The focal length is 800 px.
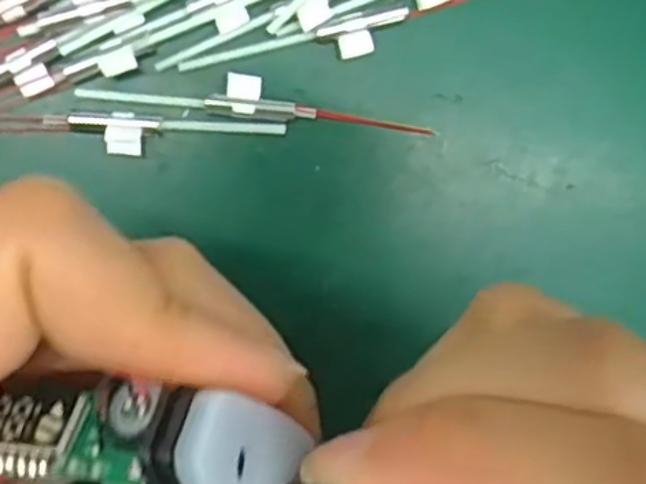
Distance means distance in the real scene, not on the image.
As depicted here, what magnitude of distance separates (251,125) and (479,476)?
12.8 centimetres

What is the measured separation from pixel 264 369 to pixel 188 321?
0.042 ft

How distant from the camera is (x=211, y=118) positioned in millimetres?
205

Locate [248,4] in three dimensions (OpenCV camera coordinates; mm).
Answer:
(-19, -60, 200)

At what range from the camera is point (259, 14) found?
0.202m

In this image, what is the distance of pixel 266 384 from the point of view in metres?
0.111

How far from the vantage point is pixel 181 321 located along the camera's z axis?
4.17 inches

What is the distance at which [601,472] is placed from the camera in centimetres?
9.3

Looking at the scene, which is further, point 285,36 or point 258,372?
point 285,36

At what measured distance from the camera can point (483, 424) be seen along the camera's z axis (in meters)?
0.100

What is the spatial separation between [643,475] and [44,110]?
162mm

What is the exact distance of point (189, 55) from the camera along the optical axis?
0.201m

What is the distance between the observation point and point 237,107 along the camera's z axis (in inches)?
7.93

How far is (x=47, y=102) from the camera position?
7.79 inches

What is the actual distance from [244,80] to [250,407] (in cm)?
11.8

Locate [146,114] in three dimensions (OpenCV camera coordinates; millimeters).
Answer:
(-45, -32, 202)

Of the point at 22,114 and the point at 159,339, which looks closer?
the point at 159,339

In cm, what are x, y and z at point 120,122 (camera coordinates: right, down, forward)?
(-5.0, -3.0, 19.7)

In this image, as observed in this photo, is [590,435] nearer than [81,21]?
Yes

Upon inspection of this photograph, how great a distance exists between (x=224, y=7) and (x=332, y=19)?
27 millimetres
